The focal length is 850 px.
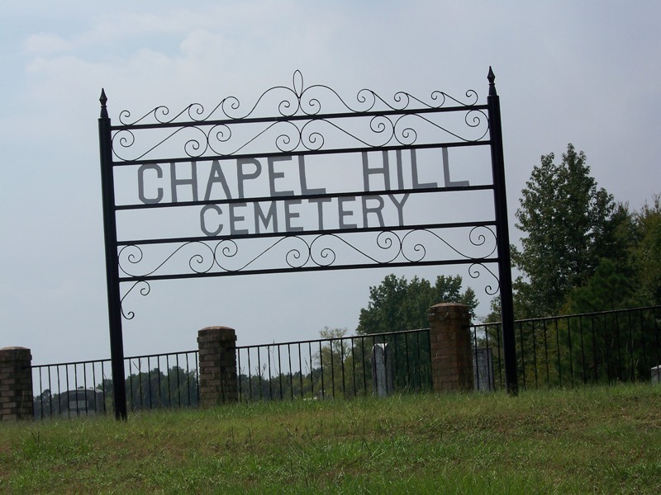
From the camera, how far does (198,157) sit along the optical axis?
1076cm

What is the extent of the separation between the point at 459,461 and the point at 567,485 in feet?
3.47

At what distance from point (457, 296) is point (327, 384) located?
68.9ft

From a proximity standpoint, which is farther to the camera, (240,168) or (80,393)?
(80,393)

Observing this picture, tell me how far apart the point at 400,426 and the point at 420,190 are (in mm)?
3428

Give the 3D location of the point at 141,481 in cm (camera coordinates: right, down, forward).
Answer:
(-158, 196, 716)

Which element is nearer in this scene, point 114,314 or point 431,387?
point 114,314

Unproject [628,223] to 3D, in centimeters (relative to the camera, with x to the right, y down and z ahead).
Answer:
(1560, -128, 4478)

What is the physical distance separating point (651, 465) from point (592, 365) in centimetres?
1487

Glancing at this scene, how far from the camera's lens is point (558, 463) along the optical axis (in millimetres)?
6805

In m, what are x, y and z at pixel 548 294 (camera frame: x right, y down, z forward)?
(11.03, 2.37, 43.31)

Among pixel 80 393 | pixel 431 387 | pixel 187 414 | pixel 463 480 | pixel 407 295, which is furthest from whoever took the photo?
pixel 407 295

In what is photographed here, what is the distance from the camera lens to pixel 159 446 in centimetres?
835

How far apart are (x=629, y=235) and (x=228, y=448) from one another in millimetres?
40313

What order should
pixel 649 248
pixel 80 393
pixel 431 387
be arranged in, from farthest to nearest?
pixel 649 248
pixel 80 393
pixel 431 387

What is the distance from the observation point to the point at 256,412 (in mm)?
9664

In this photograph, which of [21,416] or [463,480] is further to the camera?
[21,416]

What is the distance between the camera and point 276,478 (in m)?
6.79

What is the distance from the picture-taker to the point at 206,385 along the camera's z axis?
1282 cm

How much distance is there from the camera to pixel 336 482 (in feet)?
21.2

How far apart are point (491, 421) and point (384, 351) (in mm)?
4142

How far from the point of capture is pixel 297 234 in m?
10.6

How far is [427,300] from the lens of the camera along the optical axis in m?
59.1
